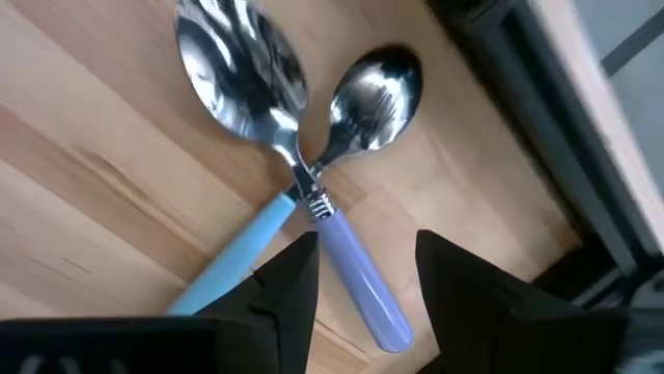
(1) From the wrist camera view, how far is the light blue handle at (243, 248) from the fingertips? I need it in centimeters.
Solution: about 5.2 cm
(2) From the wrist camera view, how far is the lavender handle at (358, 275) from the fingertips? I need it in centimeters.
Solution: about 3.6 cm
